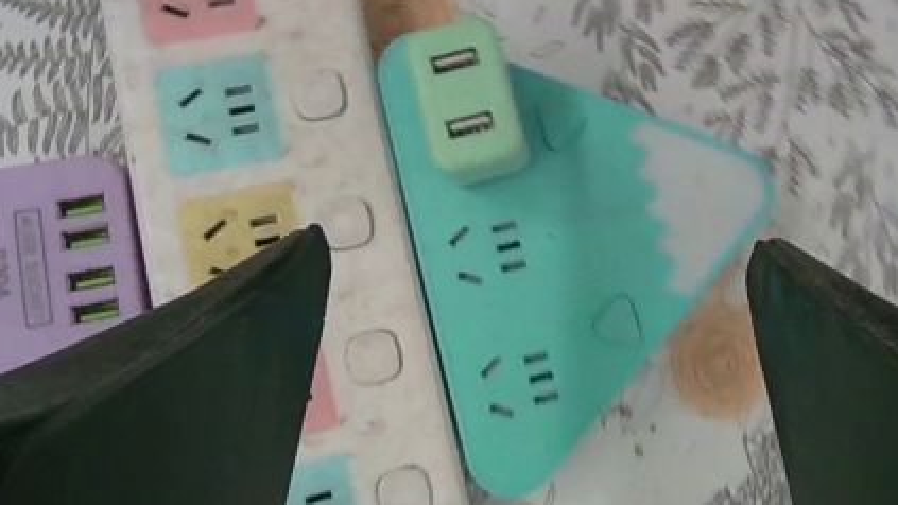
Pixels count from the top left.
Pushing the white power strip near (213, 66) in a straight line until it touches the teal triangular socket near (597, 279): which way does the white power strip near (213, 66) travel in the camera's view, right or left? Answer: right
If this photo were printed on thin paper and held up to a light, would the green plug near (461, 100) look to the left or right of the white power strip near (213, 66) when seen from the front? Answer: right
Once the image is turned upside down by a half-turn rotation, is the teal triangular socket near (597, 279) on the right or left of the green plug near (461, 100)? Answer: left
